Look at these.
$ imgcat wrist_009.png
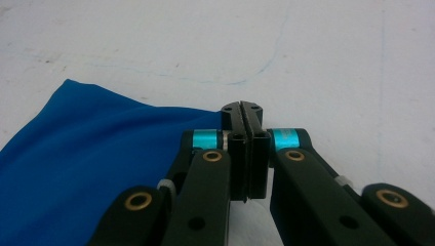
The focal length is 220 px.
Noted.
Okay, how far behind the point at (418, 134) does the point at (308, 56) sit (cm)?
by 4.5cm
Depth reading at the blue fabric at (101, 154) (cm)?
15.0cm.
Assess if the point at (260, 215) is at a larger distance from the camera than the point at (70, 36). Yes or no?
No
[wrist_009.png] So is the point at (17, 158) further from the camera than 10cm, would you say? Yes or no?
Yes
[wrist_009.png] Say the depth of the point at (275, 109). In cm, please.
The camera is 14.5cm from the point at (275, 109).
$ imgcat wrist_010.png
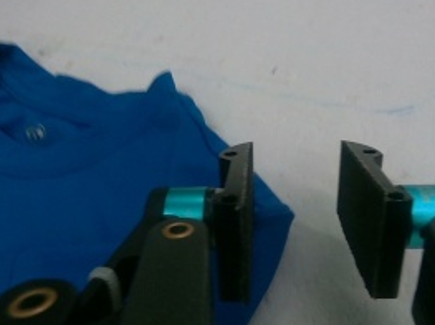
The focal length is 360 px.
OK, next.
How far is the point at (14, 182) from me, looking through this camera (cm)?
Around 16.8cm.
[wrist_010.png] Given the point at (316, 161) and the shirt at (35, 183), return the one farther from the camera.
The shirt at (35, 183) is farther.
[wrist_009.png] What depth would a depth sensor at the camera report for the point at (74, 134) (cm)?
16.5cm or so.
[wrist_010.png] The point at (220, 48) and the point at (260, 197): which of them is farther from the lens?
Looks like the point at (220, 48).
